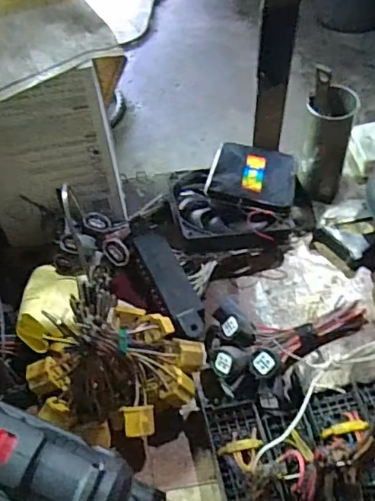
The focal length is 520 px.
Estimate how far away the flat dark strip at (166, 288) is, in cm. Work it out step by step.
Opposite edges: (142, 233), (202, 338)
True size: about 12.1 cm
Size in pixels = sqrt((202 - 142)^2 + (338 - 233)^2) = 121 px
Depth = focal length * true size / size in pixels = 520 * 12.1 / 121 = 52.0 cm
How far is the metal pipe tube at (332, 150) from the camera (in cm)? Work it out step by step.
Opposite edges: (340, 84), (310, 198)
True size: about 12.7 cm
Size in pixels = sqrt((340 - 310)^2 + (198 - 84)^2) = 118 px
Depth = focal length * true size / size in pixels = 520 * 12.7 / 118 = 56.0 cm
